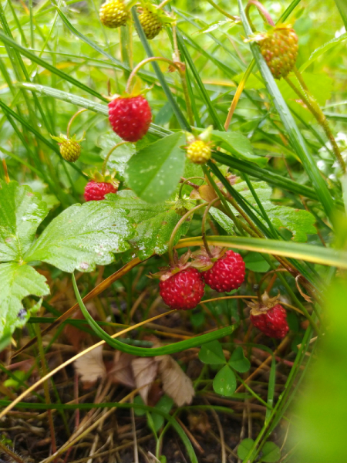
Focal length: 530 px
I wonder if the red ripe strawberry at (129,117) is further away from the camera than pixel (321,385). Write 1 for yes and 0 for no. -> 1
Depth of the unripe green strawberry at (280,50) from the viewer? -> Maybe 140 mm.
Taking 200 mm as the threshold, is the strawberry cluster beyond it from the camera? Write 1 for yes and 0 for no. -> 0
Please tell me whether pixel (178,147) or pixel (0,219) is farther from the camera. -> That would be pixel (0,219).
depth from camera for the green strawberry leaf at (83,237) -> Maybe 158 mm.
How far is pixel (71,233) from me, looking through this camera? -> 161 mm, roughly.
